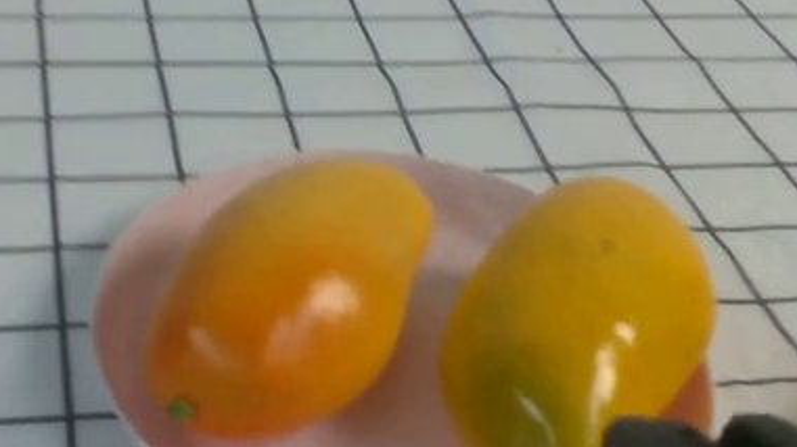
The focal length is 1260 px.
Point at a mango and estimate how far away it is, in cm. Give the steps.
Pixel: (283, 301)
Opposite edges: (179, 261), (397, 333)
Size in pixels = √((397 - 179)² + (333 - 261)²) = 230 px
True size ≈ 6.5 cm
Distance from the camera = focal length · true size / size in pixels = 1260 · 6.5 / 230 = 35.6 cm
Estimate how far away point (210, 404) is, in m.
0.335
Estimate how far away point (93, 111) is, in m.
0.495
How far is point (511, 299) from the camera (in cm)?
34.2
